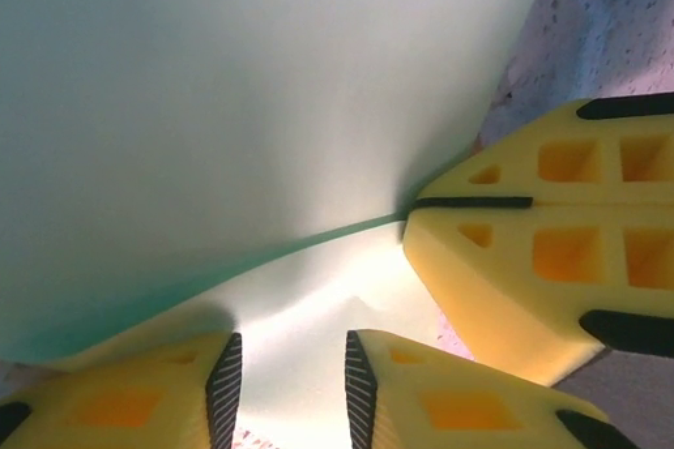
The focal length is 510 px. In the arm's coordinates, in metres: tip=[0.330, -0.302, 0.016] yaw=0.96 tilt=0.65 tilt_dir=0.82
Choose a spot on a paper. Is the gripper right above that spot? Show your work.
Paper: at (169, 68)
Going straight down, the gripper lands at: (271, 330)
Gap right in the image ≈ -0.015 m
Gap up in the image ≈ 0.056 m
Image right, in the arm's axes = (cos(yaw), sin(yaw)) = (cos(0.96), sin(0.96)) = (0.574, 0.819)
Image up, in the arm's axes = (-sin(yaw), cos(yaw)) = (-0.819, 0.574)
Move = gap right · image right + gap up · image up = -0.015 · (0.574, 0.819) + 0.056 · (-0.819, 0.574) = (-0.054, 0.020) m
Goal = tip + move = (0.330, -0.302) + (-0.054, 0.020) = (0.276, -0.282) m
Distance to move = √((-0.054)² + 0.020²) = 0.058 m
Lined up (within 0.02 m)? 0.058 ≥ 0.02, so no
